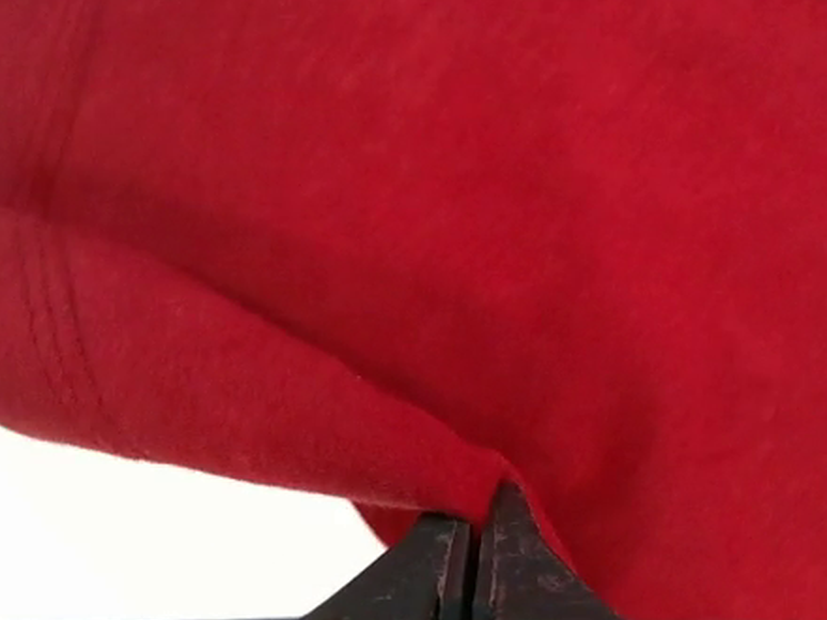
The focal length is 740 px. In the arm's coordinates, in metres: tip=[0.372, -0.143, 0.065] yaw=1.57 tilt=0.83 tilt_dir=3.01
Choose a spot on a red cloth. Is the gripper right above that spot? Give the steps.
Red cloth: at (722, 248)
Where the gripper would land: (470, 463)
Offset right in the image ~ 0.068 m
Offset up in the image ~ 0.057 m
Image right, in the arm's axes = (cos(yaw), sin(yaw)) = (cos(1.57), sin(1.57)) = (0.001, 1.000)
Image up, in the arm's axes = (-sin(yaw), cos(yaw)) = (-1.000, 0.001)
Move = offset right * image right + offset up * image up = 0.068 * (0.001, 1.000) + 0.057 * (-1.000, 0.001) = (-0.057, 0.068) m
Goal = tip + move = (0.372, -0.143) + (-0.057, 0.068) = (0.315, -0.075) m
Length of the move = sqrt((-0.057)**2 + 0.068**2) = 0.089 m
Lined up (within 0.02 m)? 0.089 >= 0.02, so no
